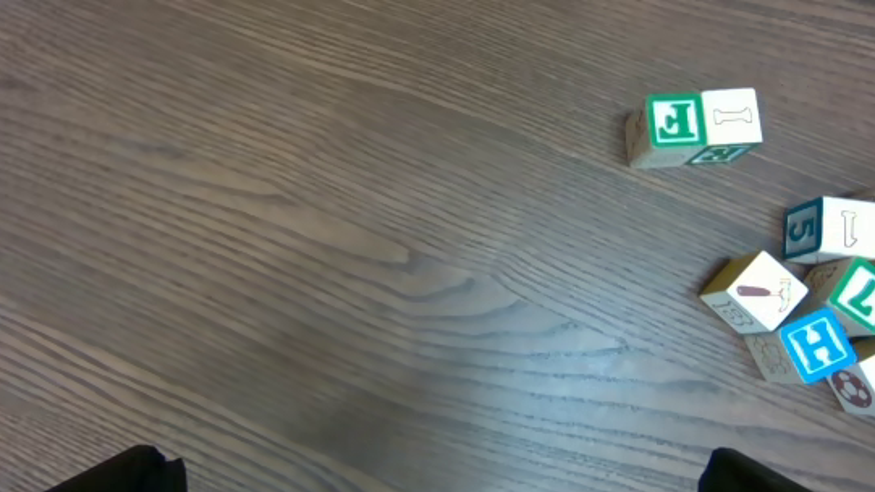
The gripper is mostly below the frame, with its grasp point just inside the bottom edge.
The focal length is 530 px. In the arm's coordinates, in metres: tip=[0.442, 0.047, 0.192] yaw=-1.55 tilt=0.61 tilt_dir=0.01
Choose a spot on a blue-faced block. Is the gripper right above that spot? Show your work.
Blue-faced block: pixel (815, 340)
Going straight down, the gripper lands at: (417, 409)
Gap right in the image ~ 0.200 m
Gap up in the image ~ 0.037 m
Image right, in the arm's axes = (cos(yaw), sin(yaw)) = (cos(-1.55), sin(-1.55)) = (0.021, -1.000)
Image up, in the arm's axes = (-sin(yaw), cos(yaw)) = (1.000, 0.021)
Move = gap right * image right + gap up * image up = 0.200 * (0.021, -1.000) + 0.037 * (1.000, 0.021) = (0.041, -0.199) m
Target = tip + move = (0.442, 0.047) + (0.041, -0.199) = (0.483, -0.152) m
Length of the move = sqrt(0.041**2 + (-0.199)**2) = 0.203 m
Lined up (within 0.02 m)? 0.203 >= 0.02, so no
